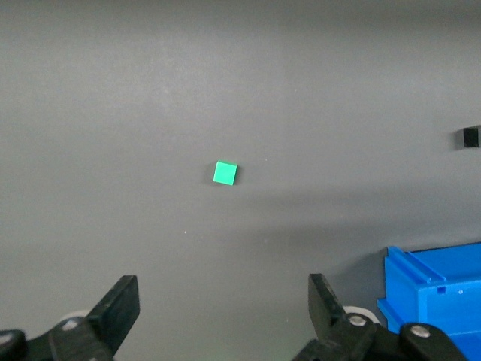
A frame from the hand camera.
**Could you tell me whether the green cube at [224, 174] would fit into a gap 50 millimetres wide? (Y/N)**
Y

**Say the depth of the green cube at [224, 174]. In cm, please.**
53.1

